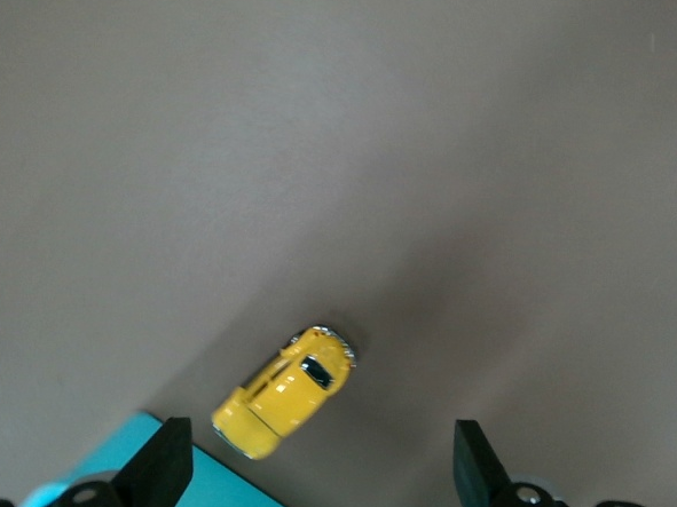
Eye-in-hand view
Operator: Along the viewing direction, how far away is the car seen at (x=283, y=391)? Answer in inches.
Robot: 10.5 in.
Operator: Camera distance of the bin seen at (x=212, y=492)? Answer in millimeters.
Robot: 279 mm.
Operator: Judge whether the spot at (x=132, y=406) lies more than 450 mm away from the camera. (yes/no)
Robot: No.
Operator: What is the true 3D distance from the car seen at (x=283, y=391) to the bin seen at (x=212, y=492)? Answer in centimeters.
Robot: 8.4 cm.
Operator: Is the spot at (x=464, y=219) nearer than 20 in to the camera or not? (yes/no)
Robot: Yes.
